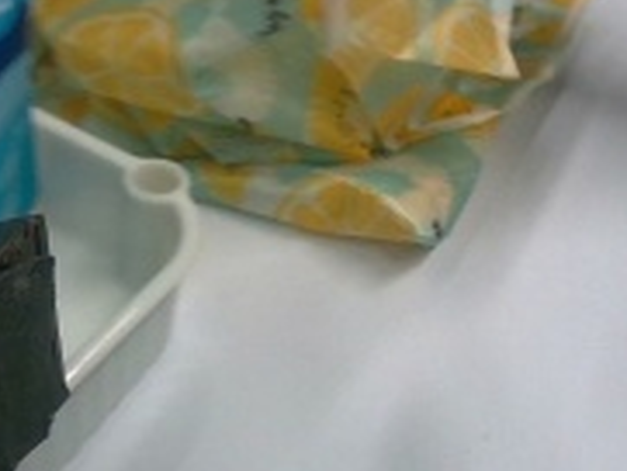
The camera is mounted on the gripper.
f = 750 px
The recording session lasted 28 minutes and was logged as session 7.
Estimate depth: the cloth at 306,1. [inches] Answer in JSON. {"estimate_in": 7.5}
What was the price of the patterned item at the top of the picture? The price of the patterned item cannot be determined from the photo.
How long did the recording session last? The recording session lasted 28 minutes.
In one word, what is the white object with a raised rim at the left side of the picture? Container
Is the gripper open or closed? It cannot be determined from this view.
